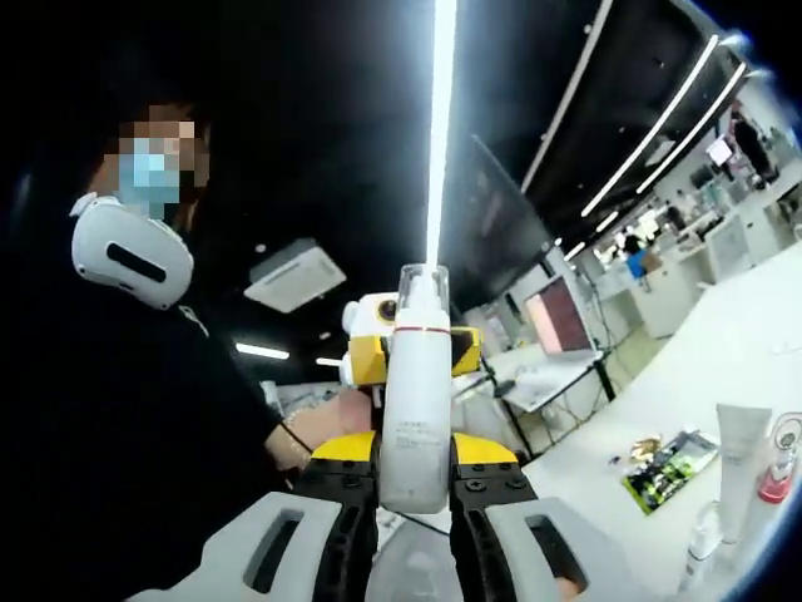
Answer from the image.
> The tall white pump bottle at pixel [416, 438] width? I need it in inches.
1.1 inches.
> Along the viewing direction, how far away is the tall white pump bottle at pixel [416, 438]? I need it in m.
0.094 meters.
